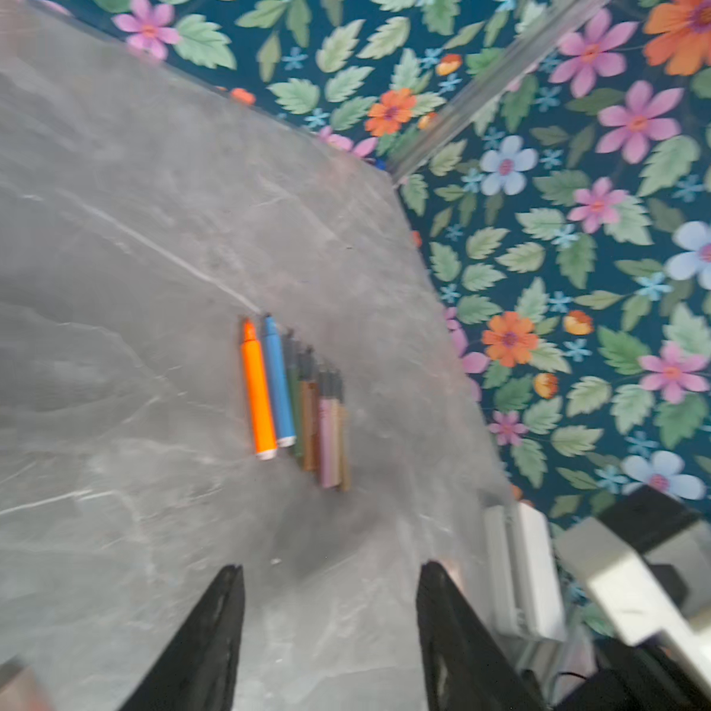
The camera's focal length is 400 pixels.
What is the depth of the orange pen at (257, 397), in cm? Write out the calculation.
Actual size ≈ 12.1 cm
Edges: (245, 318), (268, 458)
Size in pixels = √((268 − 245)² + (458 − 318)²) = 142 px
Depth = focal length × actual size / size in pixels = 400 × 12.1 / 142 = 34.1 cm
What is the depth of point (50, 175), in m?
0.30
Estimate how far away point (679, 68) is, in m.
0.51
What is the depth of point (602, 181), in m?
0.58
